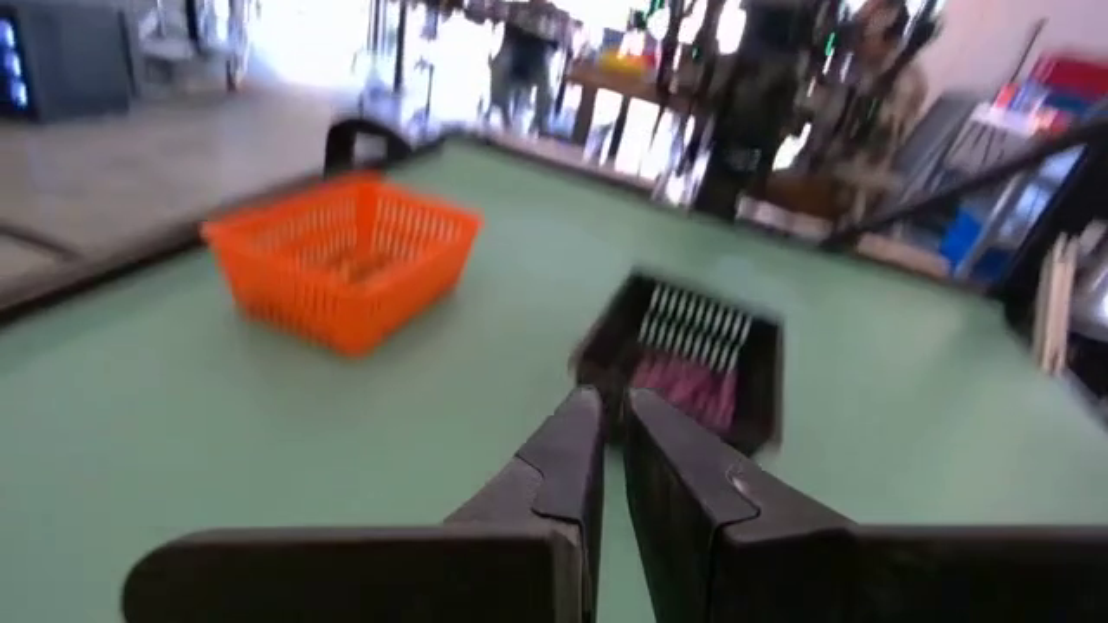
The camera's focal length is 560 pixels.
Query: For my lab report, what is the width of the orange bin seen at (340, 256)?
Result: Around 5.4 in, I'd say.
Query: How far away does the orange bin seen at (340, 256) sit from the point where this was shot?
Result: It's roughly 17.0 in from the lens.
